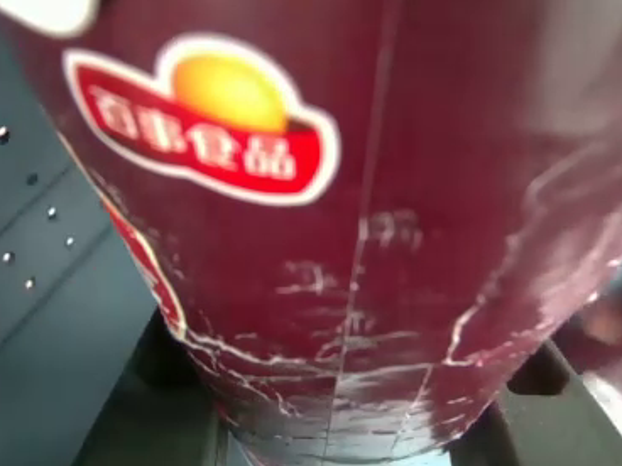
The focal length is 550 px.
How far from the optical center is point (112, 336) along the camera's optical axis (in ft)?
0.802

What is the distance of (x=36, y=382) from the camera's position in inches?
9.08

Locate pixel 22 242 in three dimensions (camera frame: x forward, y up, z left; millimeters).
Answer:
(221, -4, 119)

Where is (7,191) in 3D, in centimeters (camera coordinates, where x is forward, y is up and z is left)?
(20.1, 1.6, 11.3)

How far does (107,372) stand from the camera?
0.237 m

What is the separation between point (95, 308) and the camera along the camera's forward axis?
0.248 metres

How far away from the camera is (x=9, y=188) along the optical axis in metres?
0.201

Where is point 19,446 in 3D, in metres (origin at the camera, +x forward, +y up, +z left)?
(0.219, -0.089, 0.121)

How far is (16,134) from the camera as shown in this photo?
0.191 metres

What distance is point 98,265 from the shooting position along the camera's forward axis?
10.20 inches

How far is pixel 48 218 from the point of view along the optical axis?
0.228 metres

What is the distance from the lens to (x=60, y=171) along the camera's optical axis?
220mm
